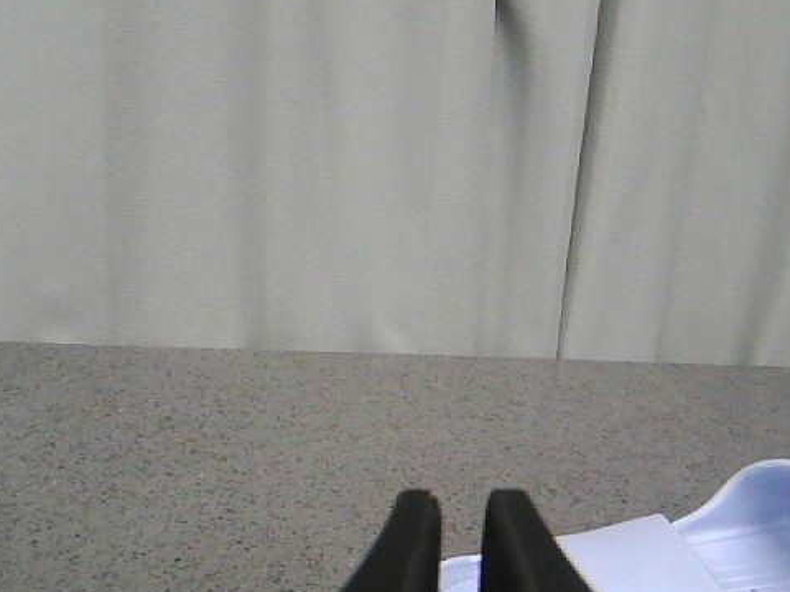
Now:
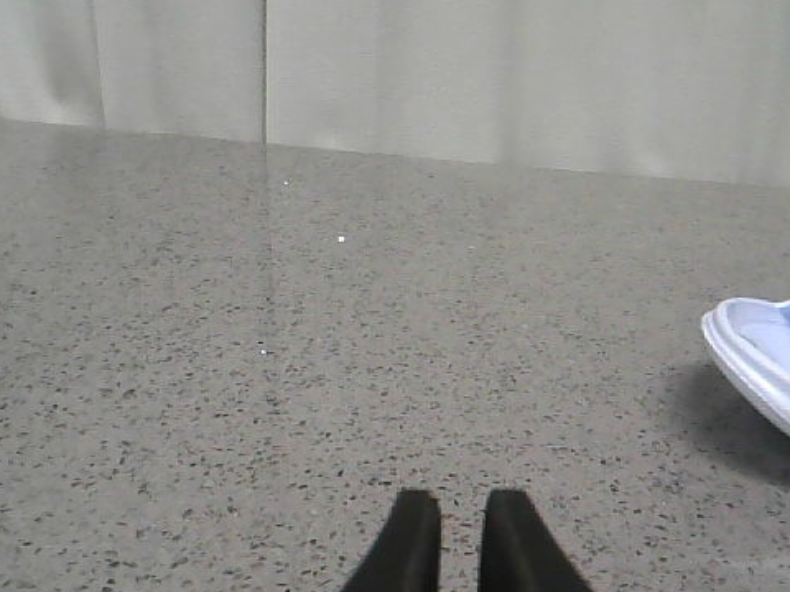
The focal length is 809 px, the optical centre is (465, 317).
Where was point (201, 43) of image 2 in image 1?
out of view
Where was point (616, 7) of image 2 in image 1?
[350, 203]
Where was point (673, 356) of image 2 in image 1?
out of view
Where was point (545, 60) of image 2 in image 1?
[285, 250]
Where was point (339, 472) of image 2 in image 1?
out of view
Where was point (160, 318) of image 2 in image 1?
out of view
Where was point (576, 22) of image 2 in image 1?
[313, 216]
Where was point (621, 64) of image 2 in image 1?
[359, 253]
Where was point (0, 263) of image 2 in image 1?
out of view
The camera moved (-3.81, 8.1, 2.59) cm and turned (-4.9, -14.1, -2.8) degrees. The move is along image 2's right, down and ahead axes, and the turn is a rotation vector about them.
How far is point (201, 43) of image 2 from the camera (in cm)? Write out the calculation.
Same point in image 1: out of view, so can't triangulate
Estimated depth ≈ 58.0 cm
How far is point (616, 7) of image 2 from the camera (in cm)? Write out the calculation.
Same point in image 1: (350, 203)
Lens distortion: small
With the camera's turn undone = (350, 203) rotated by (4.9, 14.1, 2.8) degrees = (557, 131)
Shift in y = 131 − 7 = 124 px
Pixels from centre = 131 − 317 = -186 px
Depth = (focal length × move down − pixels from centre × move ahead) / shift = (809 × 8.1 − (-186) × 2.59) / 124 = (6552.9 − (-481.74)) / 124 = 7034.64 / 124 = 56.7 cm
